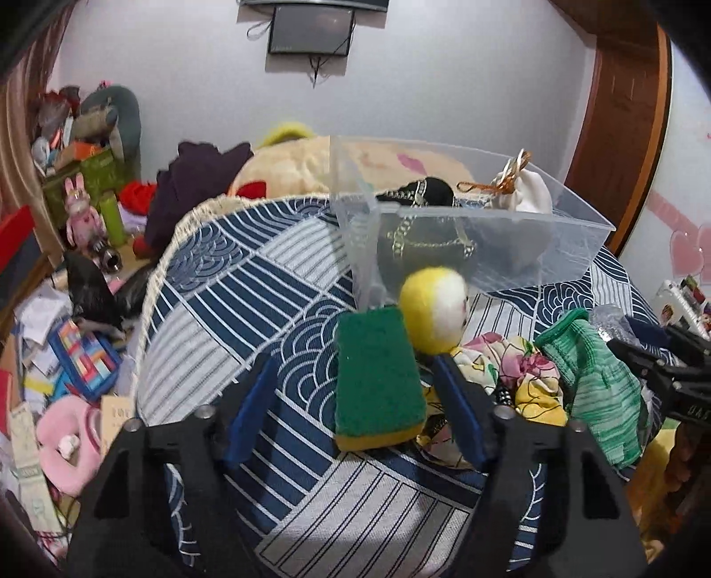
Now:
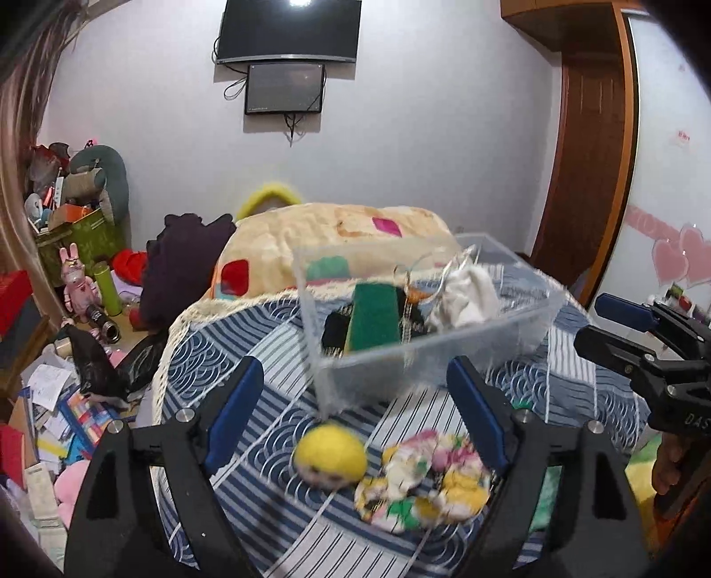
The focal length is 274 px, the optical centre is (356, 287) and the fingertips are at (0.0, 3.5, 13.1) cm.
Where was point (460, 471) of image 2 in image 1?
[535, 382]
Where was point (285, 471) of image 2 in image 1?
[307, 378]
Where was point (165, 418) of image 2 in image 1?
[158, 315]
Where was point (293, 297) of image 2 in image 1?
[321, 197]
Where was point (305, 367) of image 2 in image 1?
[338, 258]
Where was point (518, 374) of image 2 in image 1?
[568, 297]
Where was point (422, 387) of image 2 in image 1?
[474, 291]
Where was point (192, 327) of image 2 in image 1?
[202, 223]
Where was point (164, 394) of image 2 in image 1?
[160, 292]
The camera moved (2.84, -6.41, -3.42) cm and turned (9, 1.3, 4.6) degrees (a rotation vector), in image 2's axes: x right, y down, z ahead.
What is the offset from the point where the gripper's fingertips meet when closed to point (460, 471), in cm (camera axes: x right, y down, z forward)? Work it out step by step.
Same point in image 1: (535, 382)
Lens distortion: too large to triangulate
Estimated depth ≈ 14.6 cm
Right of the camera ≈ 7.1 cm
Down from the camera ≈ 12.5 cm
From the fingertips = (right, down, depth) − fingertips = (7.1, 12.5, 14.6) − (0.0, 3.5, 13.1) = (7.1, 9.0, 1.5) cm
Between the fingers? no
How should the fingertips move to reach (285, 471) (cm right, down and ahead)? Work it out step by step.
Same point in image 1: (307, 378)
Lens distortion: too large to triangulate
Estimated depth ≈ 16.7 cm
Right of the camera ≈ -5.3 cm
Down from the camera ≈ 13.8 cm
From the fingertips = (right, down, depth) − fingertips = (-5.3, 13.8, 16.7) − (0.0, 3.5, 13.1) = (-5.3, 10.3, 3.6) cm
Between the fingers? no
